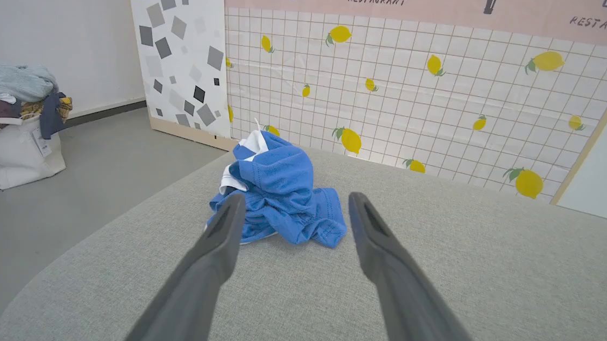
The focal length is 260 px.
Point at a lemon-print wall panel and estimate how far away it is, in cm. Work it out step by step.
Location: (429, 95)
Opposite edges: (410, 159), (432, 24)
Size in the image = sqrt((432 - 410)^2 + (159 - 24)^2) = 137 px
Actual size ≈ 42.2 cm
Depth = focal length * actual size / size in the image = 260 * 42.2 / 137 = 80.1 cm
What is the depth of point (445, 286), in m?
0.252
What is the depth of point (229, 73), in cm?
111.5
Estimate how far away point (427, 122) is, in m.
0.870
